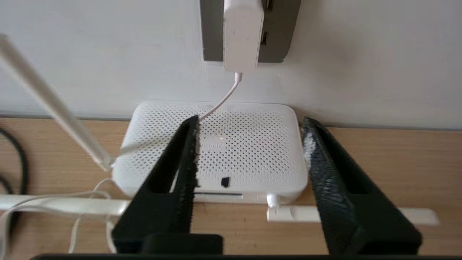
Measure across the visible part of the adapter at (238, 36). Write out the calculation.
Actual size ≈ 3.0 cm
Edges: (223, 36), (261, 36)
Apparent size = 261 - 223 = 38 px
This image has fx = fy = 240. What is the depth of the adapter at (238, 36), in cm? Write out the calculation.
Depth = focal length * actual size / apparent size = 240 * 3.0 / 38 = 18.9 cm
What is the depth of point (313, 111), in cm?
32.7
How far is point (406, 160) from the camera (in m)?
0.315
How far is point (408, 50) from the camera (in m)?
0.258
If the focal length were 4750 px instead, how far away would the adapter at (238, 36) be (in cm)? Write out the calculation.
Depth = focal length * actual size / apparent size = 4750 * 3.0 / 38 = 375.0 cm
